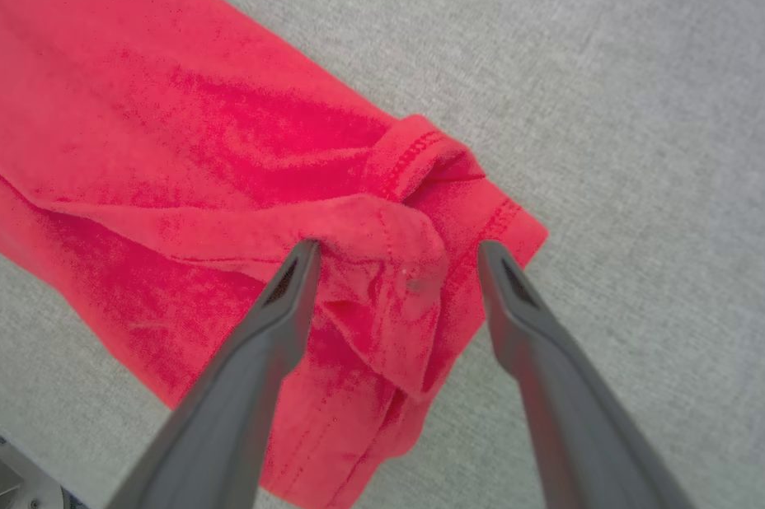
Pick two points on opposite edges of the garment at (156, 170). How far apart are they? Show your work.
Real size ~ 12.0 cm
Edges: (55, 287), (273, 36)
Size in pixels = sqrt((273 - 55)**2 + (287 - 36)**2) = 332 px
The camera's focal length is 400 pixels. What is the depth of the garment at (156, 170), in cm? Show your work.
Depth = focal length * real size / size in pixels = 400 * 12.0 / 332 = 14.5 cm
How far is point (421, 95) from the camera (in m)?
0.155
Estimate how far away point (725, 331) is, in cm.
14.3
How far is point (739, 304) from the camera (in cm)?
14.5
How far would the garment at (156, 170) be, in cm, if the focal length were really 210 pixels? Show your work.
Depth = focal length * real size / size in pixels = 210 * 12.0 / 332 = 7.6 cm
